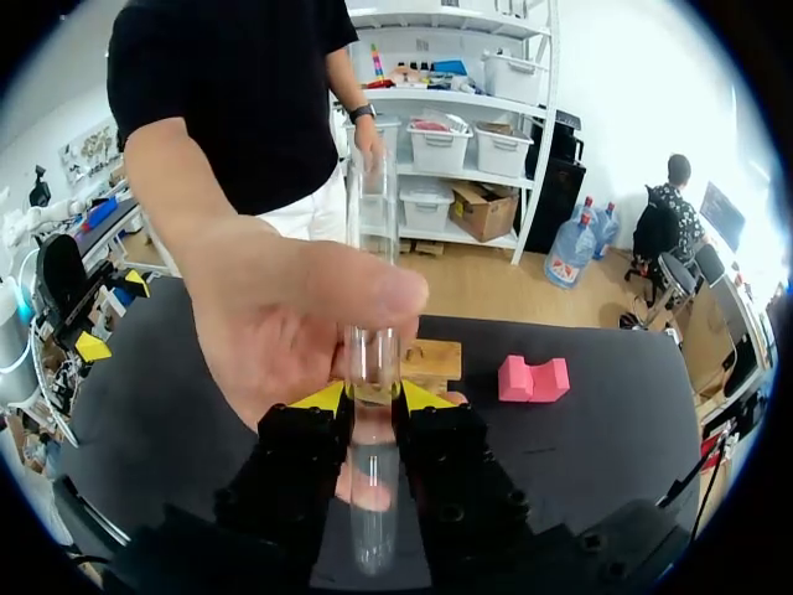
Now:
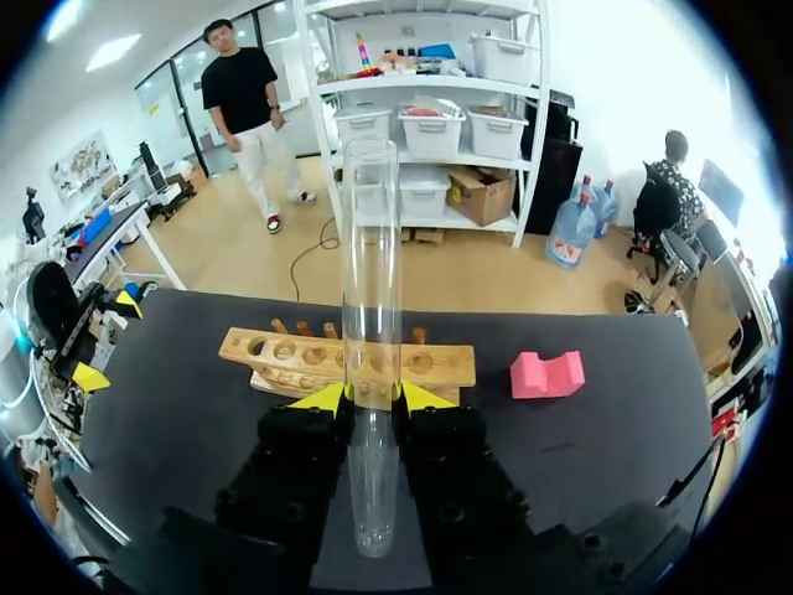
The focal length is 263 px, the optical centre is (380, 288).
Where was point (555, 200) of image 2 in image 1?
[556, 219]
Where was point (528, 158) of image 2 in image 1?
[531, 176]
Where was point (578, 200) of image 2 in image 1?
[578, 220]
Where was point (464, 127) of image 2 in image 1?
[470, 143]
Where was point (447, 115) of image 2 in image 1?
[455, 131]
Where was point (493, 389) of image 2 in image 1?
[481, 390]
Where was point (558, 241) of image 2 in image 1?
[556, 260]
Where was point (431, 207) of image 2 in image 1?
[433, 220]
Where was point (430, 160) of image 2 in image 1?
[435, 174]
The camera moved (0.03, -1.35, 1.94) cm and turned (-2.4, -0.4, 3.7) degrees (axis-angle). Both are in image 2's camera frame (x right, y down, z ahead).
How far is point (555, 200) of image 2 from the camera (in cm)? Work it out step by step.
Same point in image 1: (556, 219)
Lens distortion: too large to triangulate
Depth by eye ≈ 136.5 cm
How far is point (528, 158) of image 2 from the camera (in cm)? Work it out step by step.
Same point in image 1: (531, 176)
Lens distortion: too large to triangulate
Depth by eye ≈ 116.2 cm
